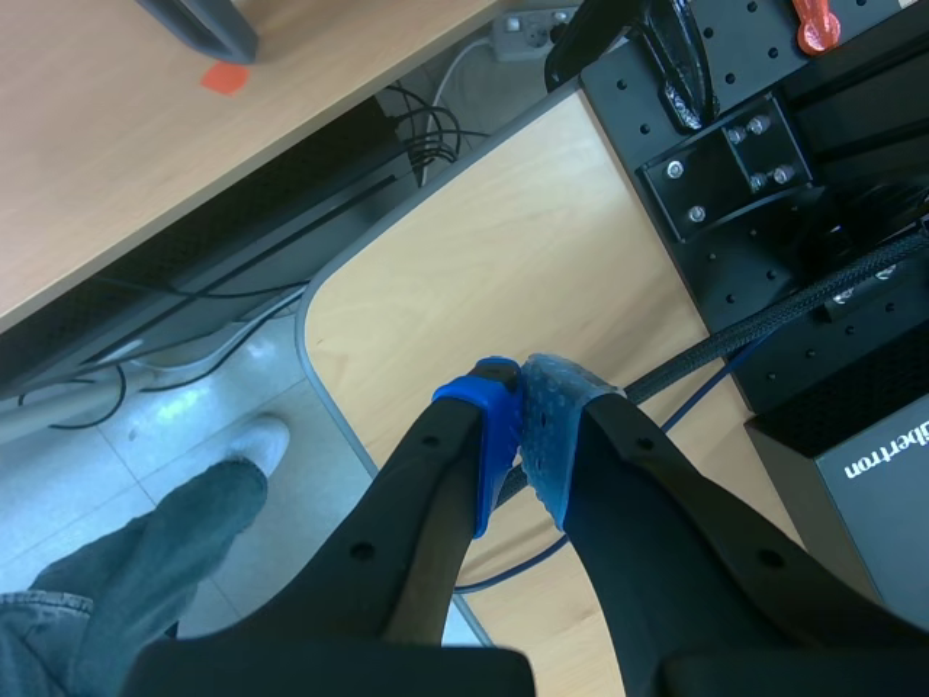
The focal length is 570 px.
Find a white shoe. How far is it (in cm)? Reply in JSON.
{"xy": [263, 439], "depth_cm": 108.3}
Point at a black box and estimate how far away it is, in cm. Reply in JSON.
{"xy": [844, 450], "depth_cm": 31.3}
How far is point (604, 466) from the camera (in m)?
0.10
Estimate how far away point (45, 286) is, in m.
0.37
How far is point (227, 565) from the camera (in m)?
1.20
